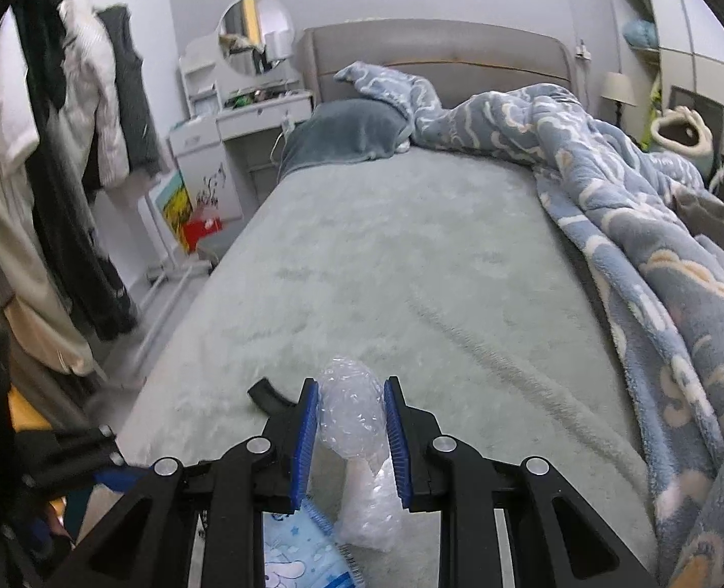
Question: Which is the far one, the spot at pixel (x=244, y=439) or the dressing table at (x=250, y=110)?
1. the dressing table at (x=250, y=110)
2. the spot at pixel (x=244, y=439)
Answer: 1.

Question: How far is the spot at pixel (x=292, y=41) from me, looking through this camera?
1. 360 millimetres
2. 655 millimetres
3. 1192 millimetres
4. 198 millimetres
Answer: 3.

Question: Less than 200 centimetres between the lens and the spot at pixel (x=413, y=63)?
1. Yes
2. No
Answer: 1.

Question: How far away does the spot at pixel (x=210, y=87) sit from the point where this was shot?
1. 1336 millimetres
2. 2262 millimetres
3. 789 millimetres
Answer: 1.

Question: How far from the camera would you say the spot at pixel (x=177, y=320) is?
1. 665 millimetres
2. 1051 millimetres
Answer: 2.

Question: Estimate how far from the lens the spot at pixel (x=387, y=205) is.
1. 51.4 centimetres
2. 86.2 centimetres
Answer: 1.

